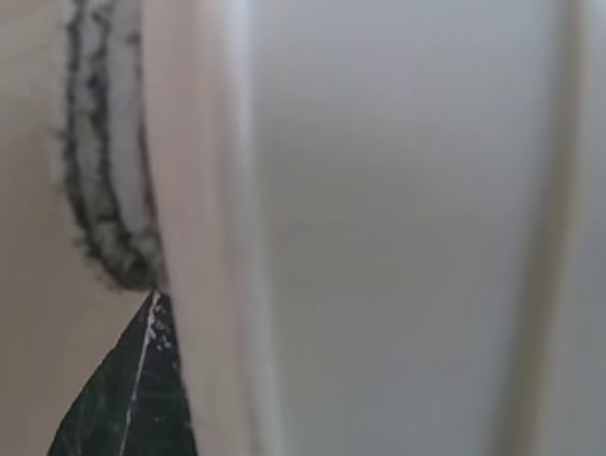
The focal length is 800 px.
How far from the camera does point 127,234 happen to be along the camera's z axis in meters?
0.06

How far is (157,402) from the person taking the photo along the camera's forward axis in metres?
0.07

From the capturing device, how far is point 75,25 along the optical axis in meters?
0.06

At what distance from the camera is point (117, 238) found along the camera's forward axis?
0.199 feet

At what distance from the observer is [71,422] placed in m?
0.07

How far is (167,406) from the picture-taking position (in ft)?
0.22

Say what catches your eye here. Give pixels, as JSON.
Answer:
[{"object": "white box", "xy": [466, 211]}]

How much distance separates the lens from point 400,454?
5.8 cm
